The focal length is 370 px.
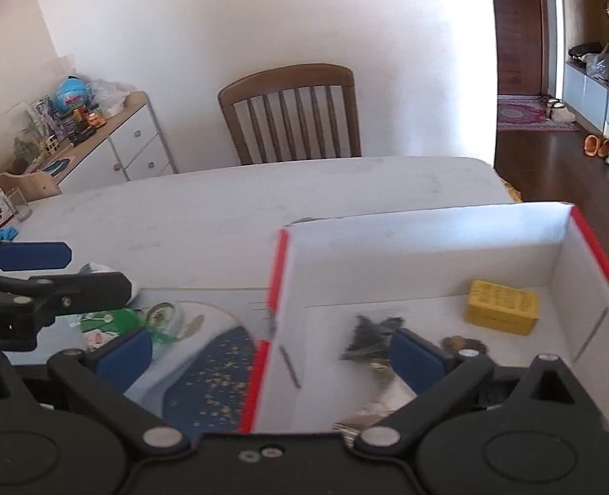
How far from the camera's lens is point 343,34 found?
3.506 feet

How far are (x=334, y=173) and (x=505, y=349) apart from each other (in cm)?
39.2

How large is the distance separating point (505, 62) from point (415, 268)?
9.665 ft

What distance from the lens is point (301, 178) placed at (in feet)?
1.990

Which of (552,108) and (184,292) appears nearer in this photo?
(184,292)

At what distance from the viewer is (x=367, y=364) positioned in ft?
1.078

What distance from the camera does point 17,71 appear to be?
93.8 centimetres

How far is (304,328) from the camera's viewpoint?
1.197ft

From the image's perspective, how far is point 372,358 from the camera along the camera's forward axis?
1.043 feet

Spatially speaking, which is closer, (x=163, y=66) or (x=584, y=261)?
(x=584, y=261)

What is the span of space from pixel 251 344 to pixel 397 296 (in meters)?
0.160

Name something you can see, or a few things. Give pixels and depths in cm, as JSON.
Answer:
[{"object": "cluttered sideboard", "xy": [83, 129], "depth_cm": 108.9}, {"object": "red-and-white cardboard box", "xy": [429, 244], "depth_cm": 32.9}, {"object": "yellow carton", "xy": [501, 314], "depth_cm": 30.6}, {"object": "dark blue speckled mat", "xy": [211, 382], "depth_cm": 34.4}, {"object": "dark packet", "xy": [372, 327], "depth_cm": 33.2}]

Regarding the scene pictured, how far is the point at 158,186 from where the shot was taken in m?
0.697

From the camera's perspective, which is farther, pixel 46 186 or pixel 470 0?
pixel 470 0

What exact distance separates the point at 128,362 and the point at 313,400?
24.0cm

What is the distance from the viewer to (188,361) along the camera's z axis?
1.207 feet

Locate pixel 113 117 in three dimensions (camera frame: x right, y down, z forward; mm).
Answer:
(-701, -486, 1171)

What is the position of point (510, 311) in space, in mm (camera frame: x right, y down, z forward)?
(192, 59, 300)
